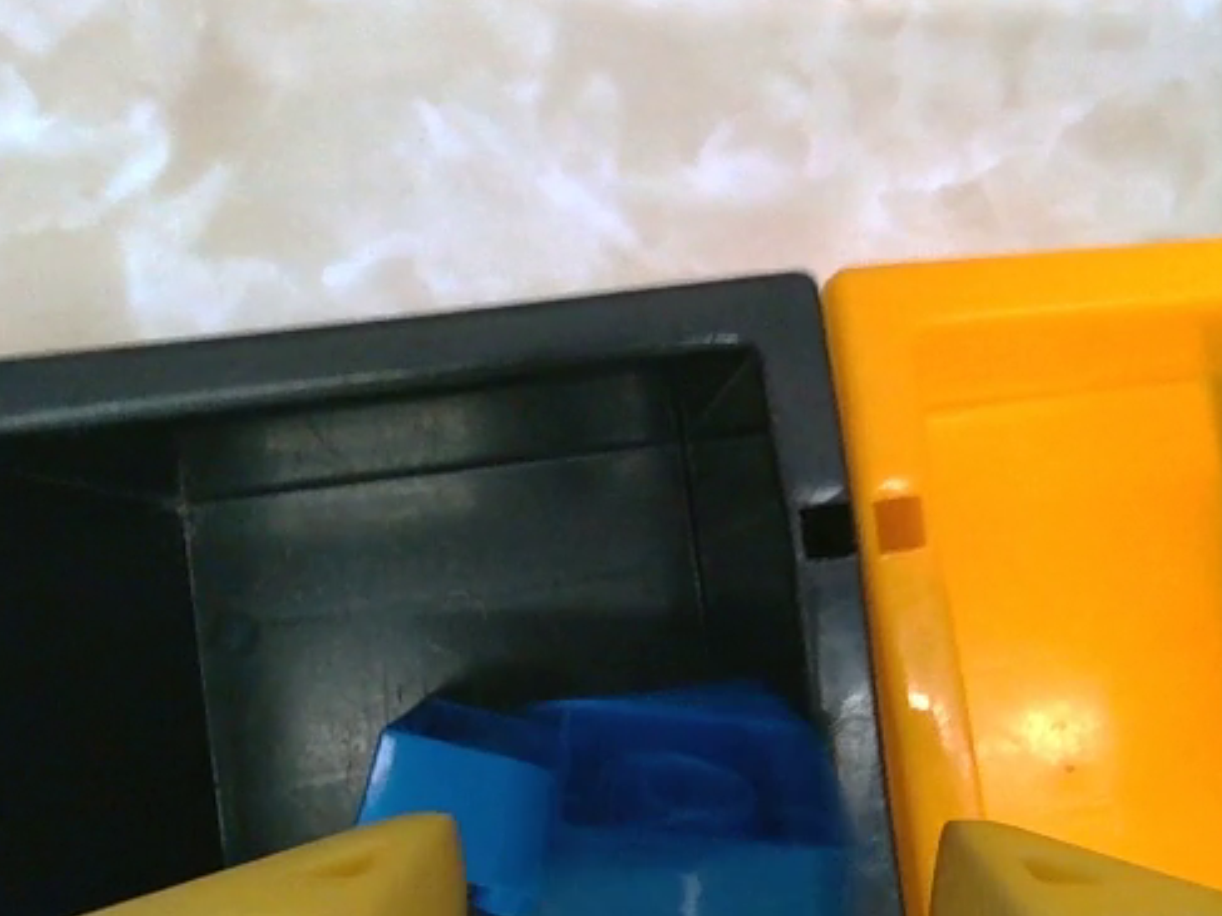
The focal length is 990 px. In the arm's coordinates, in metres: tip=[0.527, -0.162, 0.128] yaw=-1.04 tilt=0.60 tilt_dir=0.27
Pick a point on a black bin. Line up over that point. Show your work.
Black bin: pixel (196, 560)
Spot straight below the gripper: (640, 789)
Error right in the image ≈ -0.080 m
Error up in the image ≈ 0.036 m
Image right, in the arm's axes = (cos(yaw), sin(yaw)) = (cos(-1.04), sin(-1.04)) = (0.506, -0.862)
Image up, in the arm's axes = (-sin(yaw), cos(yaw)) = (0.862, 0.506)
Move = error right × image right + error up × image up = -0.080 × (0.506, -0.862) + 0.036 × (0.862, 0.506) = (-0.009, 0.087) m
Goal = tip + move = (0.527, -0.162) + (-0.009, 0.087) = (0.518, -0.075) m
Length of the move = √((-0.009)² + 0.087²) = 0.087 m
Already lined up (within 0.02 m)? 0.087 ≥ 0.02, so no
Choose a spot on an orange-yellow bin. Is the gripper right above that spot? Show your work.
Orange-yellow bin: pixel (1185, 488)
Spot straight below the gripper: (640, 789)
Error right in the image ≈ 0.126 m
Error up in the image ≈ 0.054 m
Image right, in the arm's axes = (cos(yaw), sin(yaw)) = (cos(-1.04), sin(-1.04)) = (0.506, -0.862)
Image up, in the arm's axes = (-sin(yaw), cos(yaw)) = (0.862, 0.506)
Move = error right × image right + error up × image up = 0.126 × (0.506, -0.862) + 0.054 × (0.862, 0.506) = (0.110, -0.081) m
Goal = tip + move = (0.527, -0.162) + (0.110, -0.081) = (0.637, -0.243) m
Length of the move = √(0.110² + (-0.081)²) = 0.137 m
Lined up (within 0.02 m)? 0.137 ≥ 0.02, so no
